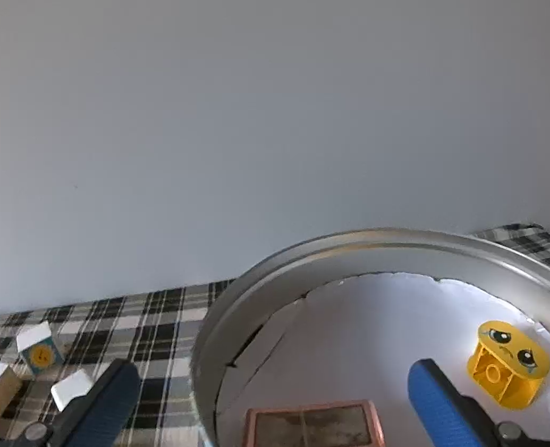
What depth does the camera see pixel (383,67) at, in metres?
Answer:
approximately 0.299 m
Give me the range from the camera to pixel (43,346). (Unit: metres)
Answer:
approximately 0.215 m
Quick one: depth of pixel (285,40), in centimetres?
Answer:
approximately 27.7 cm
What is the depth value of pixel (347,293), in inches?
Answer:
approximately 10.8 in
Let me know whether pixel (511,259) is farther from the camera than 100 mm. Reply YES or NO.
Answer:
YES
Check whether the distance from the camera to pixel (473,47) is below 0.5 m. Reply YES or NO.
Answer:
YES
